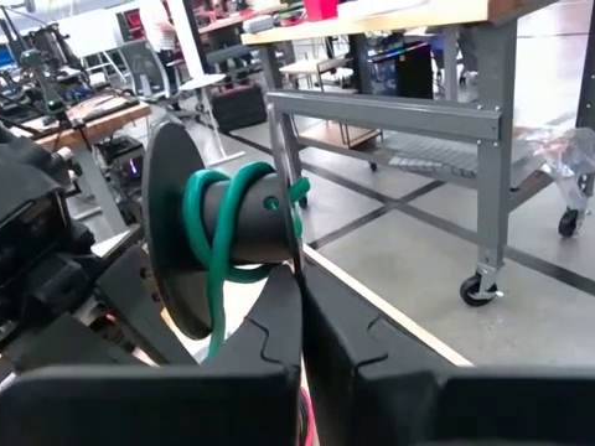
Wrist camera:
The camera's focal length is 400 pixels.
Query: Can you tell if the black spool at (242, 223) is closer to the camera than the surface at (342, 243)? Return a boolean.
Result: True
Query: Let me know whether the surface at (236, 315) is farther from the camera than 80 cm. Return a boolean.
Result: False
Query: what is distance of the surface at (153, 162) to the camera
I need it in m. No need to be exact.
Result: About 0.11 m from the camera.
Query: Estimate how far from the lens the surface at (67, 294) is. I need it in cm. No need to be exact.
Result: 18 cm from the camera.
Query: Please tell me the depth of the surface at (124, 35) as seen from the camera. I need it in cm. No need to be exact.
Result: Somewhere near 460 cm.
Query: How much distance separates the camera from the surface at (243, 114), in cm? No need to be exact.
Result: The camera is 435 cm from the surface at (243, 114).
